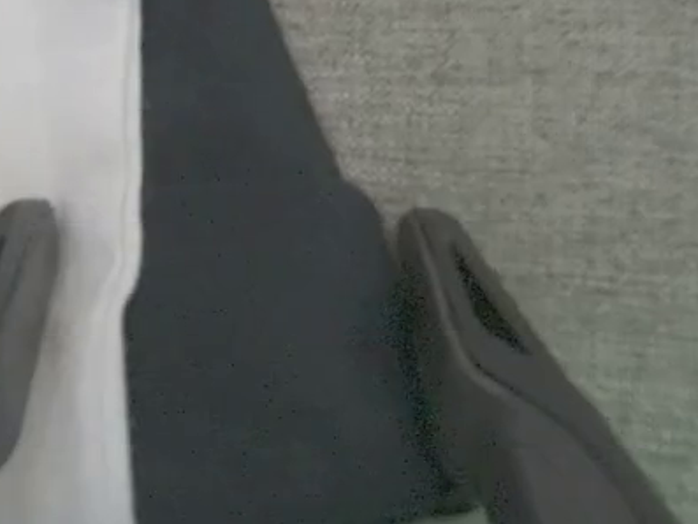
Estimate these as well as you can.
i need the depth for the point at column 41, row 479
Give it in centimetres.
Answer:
10.0 cm.
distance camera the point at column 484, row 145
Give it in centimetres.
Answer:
10.4 cm.
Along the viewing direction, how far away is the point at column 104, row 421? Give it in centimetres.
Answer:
10.0 cm.
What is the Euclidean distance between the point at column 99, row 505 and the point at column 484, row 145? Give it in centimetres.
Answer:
6.0 cm.
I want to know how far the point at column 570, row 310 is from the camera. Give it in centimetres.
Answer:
10.1 cm.
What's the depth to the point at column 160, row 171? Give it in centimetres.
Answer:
10.4 cm.
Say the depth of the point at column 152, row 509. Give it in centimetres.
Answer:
9.9 cm.
